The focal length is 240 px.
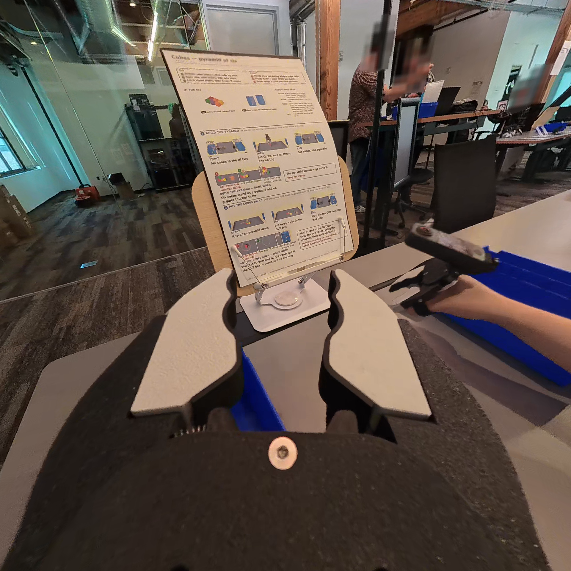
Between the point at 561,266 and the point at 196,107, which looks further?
the point at 561,266

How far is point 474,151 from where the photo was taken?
1.191 meters

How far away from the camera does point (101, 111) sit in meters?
4.847

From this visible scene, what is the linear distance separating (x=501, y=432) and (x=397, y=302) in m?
0.231

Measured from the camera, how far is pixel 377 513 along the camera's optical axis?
0.137 feet

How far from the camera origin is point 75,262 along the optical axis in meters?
2.796

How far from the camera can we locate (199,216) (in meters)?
0.419

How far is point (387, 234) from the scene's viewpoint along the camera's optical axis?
105.82 inches

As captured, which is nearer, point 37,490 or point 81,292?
point 37,490

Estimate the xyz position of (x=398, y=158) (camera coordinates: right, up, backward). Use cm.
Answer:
(44.1, 49.8, -93.8)

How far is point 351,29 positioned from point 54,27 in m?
4.964

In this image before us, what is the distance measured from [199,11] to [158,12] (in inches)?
18.02

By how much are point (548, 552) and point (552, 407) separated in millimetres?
204

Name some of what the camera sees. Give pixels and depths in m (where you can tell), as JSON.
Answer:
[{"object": "blue bin", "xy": [256, 398]}, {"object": "white stand", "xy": [284, 304], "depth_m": 0.617}, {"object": "instruction sheet", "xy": [262, 166], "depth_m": 0.452}]

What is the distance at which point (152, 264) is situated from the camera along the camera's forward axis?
2.568 m

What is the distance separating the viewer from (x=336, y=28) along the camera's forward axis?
235.4cm

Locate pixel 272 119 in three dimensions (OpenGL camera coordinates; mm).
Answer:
(-25, 323, -466)

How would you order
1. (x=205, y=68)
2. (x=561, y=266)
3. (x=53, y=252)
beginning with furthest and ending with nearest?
(x=53, y=252), (x=561, y=266), (x=205, y=68)
